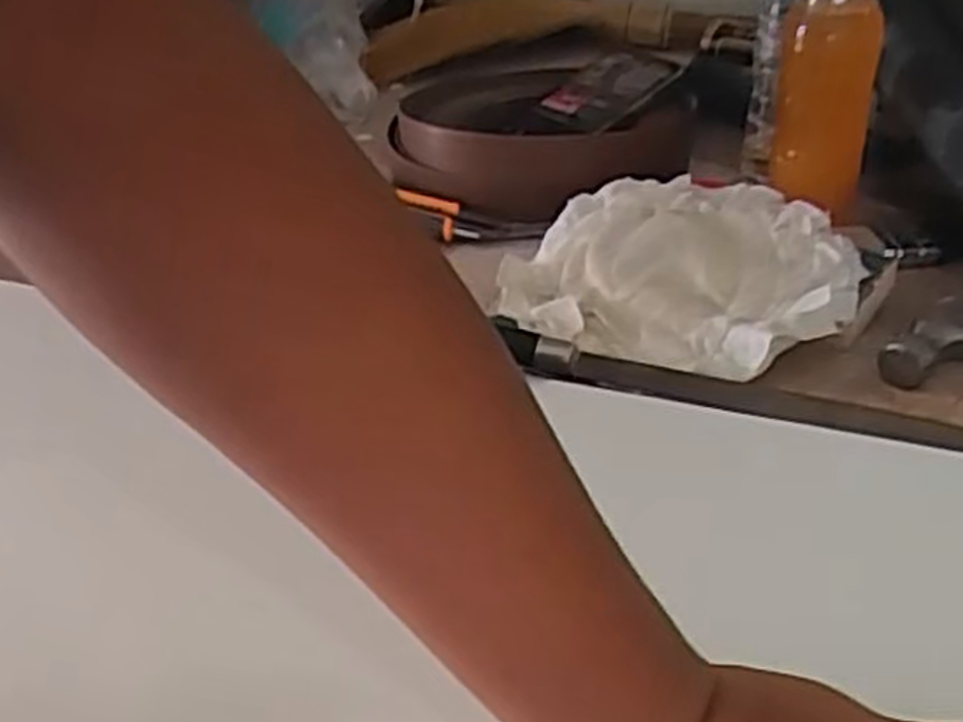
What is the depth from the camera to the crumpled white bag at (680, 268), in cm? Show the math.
Edge pixels: (505, 258), (846, 322)
Physical span across the view ≈ 19.3 cm
Apparent span = √((846 - 505)² + (322 - 258)²) = 347 px
Focal length ≈ 1050 px
Distance = focal length × physical span / apparent span = 1050 × 19.3 / 347 = 58.4 cm
